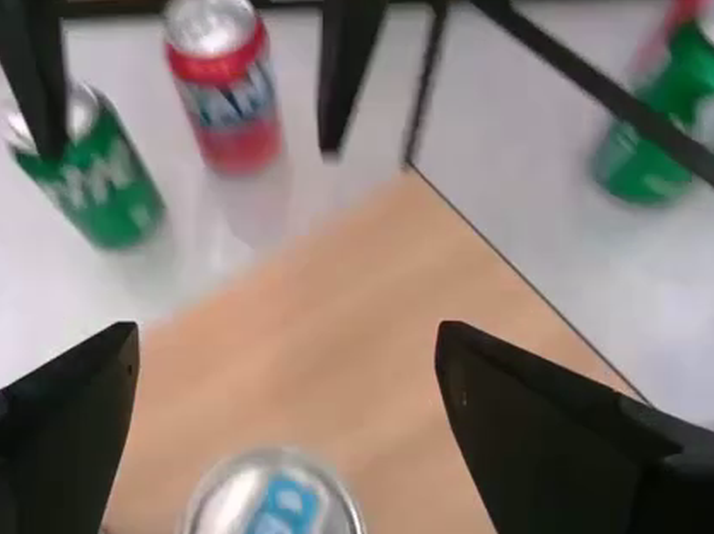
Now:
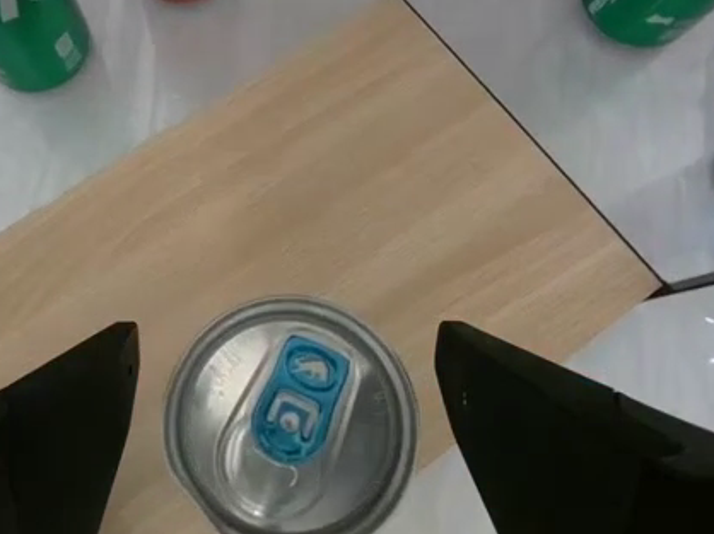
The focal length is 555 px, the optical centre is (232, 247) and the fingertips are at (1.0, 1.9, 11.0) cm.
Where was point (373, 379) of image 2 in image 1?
[336, 509]
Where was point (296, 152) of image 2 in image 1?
[328, 309]
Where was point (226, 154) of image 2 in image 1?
[268, 309]
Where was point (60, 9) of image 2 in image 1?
[140, 190]
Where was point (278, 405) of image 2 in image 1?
[263, 527]
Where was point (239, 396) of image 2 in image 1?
[235, 517]
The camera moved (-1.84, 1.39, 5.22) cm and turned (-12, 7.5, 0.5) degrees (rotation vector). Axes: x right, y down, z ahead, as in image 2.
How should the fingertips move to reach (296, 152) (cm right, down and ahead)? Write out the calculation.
Match in image 1: (328, 309)
Lens distortion: small
With the camera's turn undone = (328, 309) rotated by (12, -7.5, -0.5) degrees = (254, 192)
Shift in x = 254 − 296 = -42 px
Pixels from centre = 254 − 232 = 22 px
Depth = (focal length × move right − pixels from centre × move ahead) / shift = (555 × (-1.84) − 22 × 5.22) / (-42) = (-1021.2 − 114.84) / (-42) = -1136.04 / (-42) = 27.0 cm
Right of the camera = (x − centre x) × depth / focal length = (296 − 232) × 27.0 / 555 = 3.1 cm
Down from the camera = (y − centre y) × depth / focal length = (152 − 247) × 27.0 / 555 = -4.6 cm
From the fingertips = (right, down, depth) − fingertips = (3.1, -4.6, 27.0) − (1.0, 1.9, 11.0) = (2.1, -6.5, 16.0) cm
Between the fingers? no
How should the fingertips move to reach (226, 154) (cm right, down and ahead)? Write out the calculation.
Match in image 1: (268, 309)
Lens distortion: small
With the camera's turn undone = (268, 309) rotated by (12, -7.5, -0.5) degrees = (195, 192)
Shift in y = 192 − 154 = 38 px
Pixels from centre = 192 − 247 = -55 px
Depth = (focal length × move down − pixels from centre × move ahead) / shift = (555 × 1.39 − (-55) × 5.22) / 38 = (771.45 − (-287.1)) / 38 = 1058.55 / 38 = 27.9 cm
Right of the camera = (x − centre x) × depth / focal length = (226 − 232) × 27.9 / 555 = -0.3 cm
Down from the camera = (y − centre y) × depth / focal length = (154 − 247) × 27.9 / 555 = -4.7 cm
From the fingertips = (right, down, depth) − fingertips = (-0.3, -4.7, 27.9) − (1.0, 1.9, 11.0) = (-1.3, -6.6, 16.9) cm
Between the fingers? no
